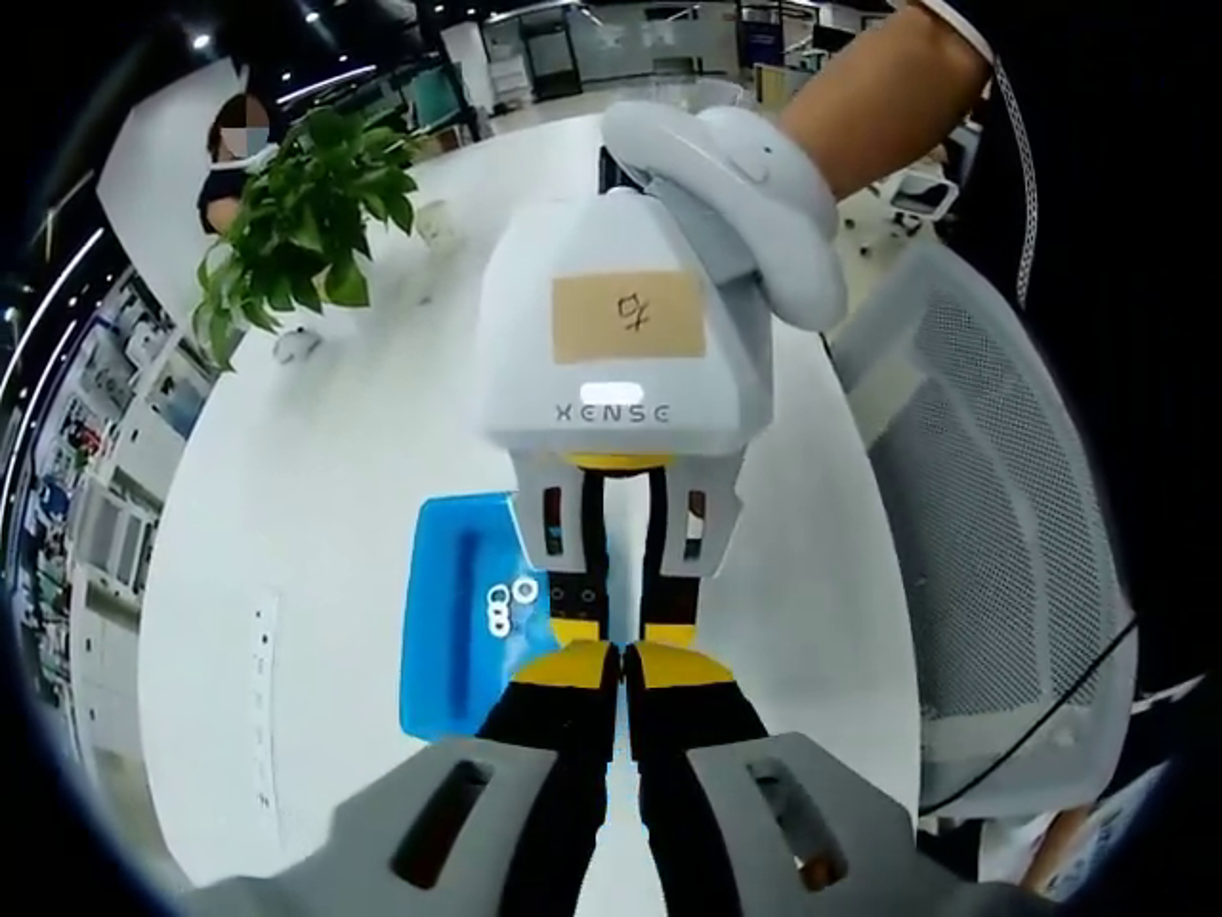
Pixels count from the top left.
<question>Output the position of the tan sticker relative to the camera: x, y, z in millimetres, axes x right, y down, z forward.</question>
<answer>(4, -24, 64)</answer>
